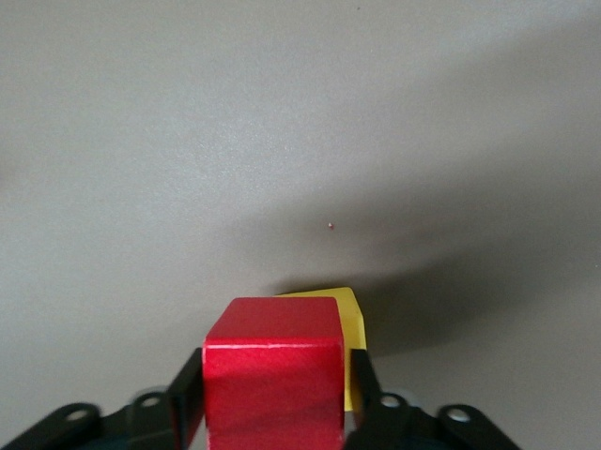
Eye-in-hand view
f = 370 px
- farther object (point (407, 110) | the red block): point (407, 110)
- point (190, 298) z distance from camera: 8.7 inches
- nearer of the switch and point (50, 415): switch not visible
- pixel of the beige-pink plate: not in frame
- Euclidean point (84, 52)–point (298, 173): 5.4 inches
